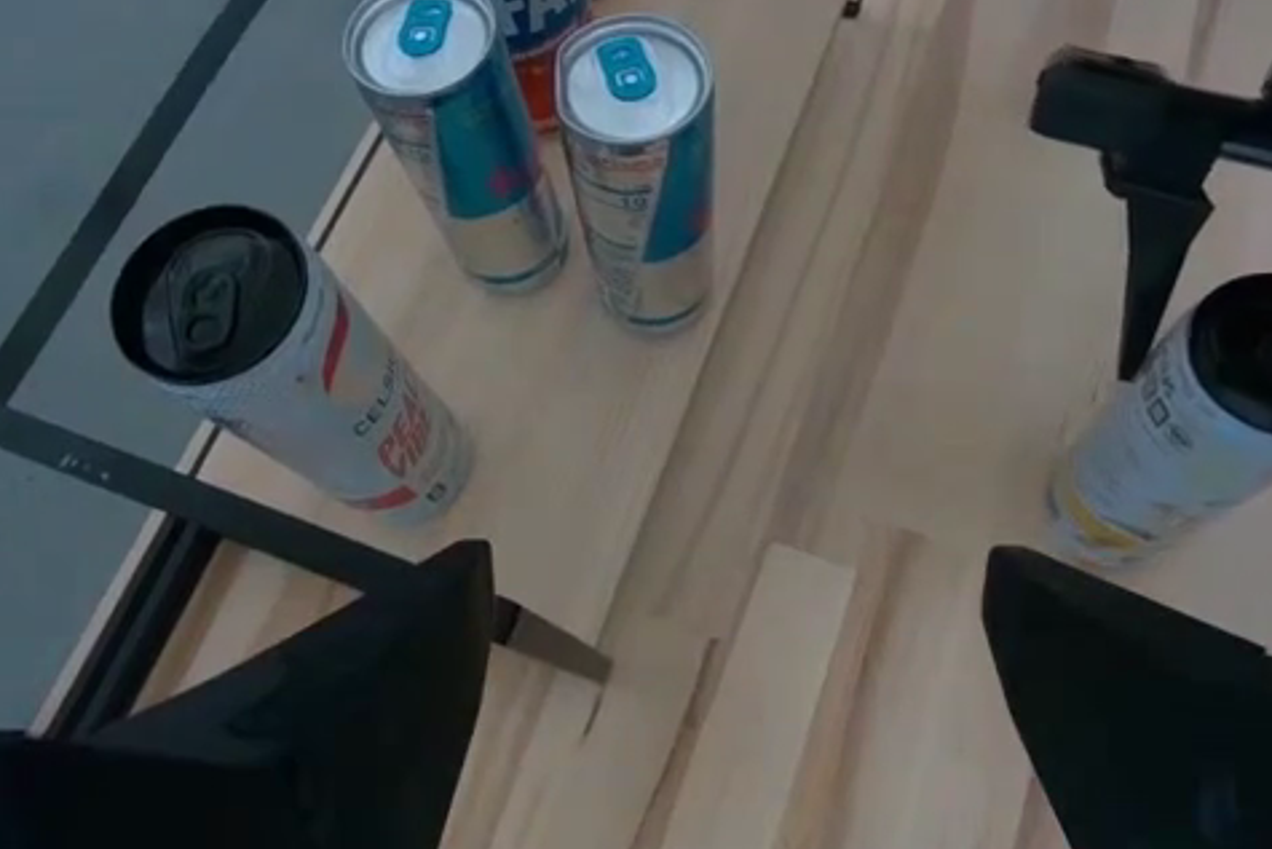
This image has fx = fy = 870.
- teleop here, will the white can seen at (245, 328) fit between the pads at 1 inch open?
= No.
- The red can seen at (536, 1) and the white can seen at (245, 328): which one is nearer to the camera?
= white can
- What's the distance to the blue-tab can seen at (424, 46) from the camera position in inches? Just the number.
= 11.1
